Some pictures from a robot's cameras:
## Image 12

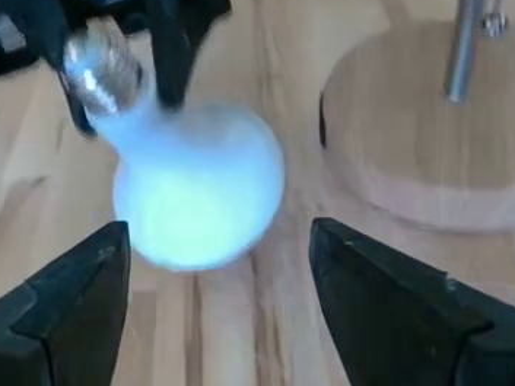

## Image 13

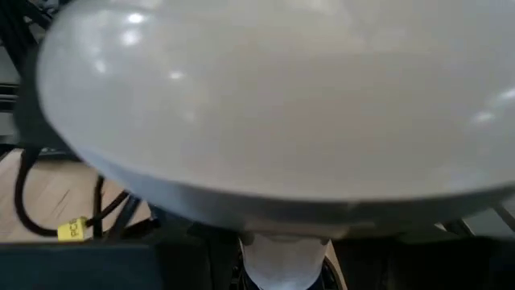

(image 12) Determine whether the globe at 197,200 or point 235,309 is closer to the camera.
globe at 197,200
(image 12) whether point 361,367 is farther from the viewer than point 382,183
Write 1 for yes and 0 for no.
0
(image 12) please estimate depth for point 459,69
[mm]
255
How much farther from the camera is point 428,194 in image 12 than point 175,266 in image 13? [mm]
201
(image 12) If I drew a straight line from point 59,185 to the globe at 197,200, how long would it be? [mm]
203
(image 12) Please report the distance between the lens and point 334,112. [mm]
280
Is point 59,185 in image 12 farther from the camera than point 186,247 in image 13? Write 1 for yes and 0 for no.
1
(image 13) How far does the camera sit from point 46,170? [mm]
421
